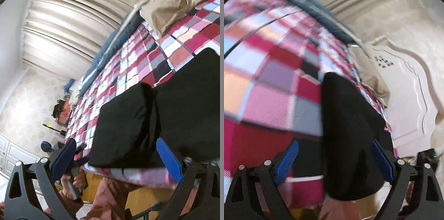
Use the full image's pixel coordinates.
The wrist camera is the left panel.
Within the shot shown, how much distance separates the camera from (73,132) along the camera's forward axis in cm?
98.8

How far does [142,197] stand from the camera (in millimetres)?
645

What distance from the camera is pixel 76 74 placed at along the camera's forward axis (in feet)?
7.032

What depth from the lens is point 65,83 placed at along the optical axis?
2561mm

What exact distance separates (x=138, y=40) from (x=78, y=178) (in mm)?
760

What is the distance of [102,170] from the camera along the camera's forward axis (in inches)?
12.98

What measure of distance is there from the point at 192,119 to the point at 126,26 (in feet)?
3.013

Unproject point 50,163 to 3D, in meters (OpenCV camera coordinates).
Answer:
(-0.050, 0.044, 0.068)

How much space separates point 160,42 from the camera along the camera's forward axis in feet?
1.007

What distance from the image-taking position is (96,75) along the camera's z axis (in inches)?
42.13

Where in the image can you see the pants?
(192, 110)

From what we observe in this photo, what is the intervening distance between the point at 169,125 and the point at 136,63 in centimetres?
35.3

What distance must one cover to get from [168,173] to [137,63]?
0.421 meters

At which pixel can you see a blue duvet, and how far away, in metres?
(116, 42), 0.797 metres

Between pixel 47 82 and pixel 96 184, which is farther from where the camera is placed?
pixel 47 82

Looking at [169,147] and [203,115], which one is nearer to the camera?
[169,147]

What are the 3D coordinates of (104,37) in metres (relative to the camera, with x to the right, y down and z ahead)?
(-0.109, -1.179, 1.416)

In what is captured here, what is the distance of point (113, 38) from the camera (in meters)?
0.813

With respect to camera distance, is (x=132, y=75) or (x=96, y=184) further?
(x=96, y=184)
